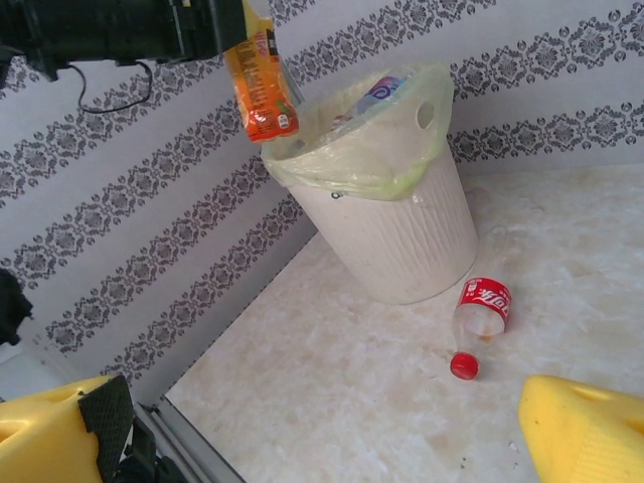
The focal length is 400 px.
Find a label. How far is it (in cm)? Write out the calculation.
Pixel: (486, 292)
Opposite edges: (463, 288), (509, 304)
Apparent size = sqrt((509 - 463)^2 + (304 - 288)^2) = 49 px
Real size ≈ 5.8 cm
Distance = focal length * real size / apparent size = 400 * 5.8 / 49 = 47.3 cm
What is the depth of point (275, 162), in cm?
53.1
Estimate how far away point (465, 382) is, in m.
0.479
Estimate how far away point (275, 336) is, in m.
0.749
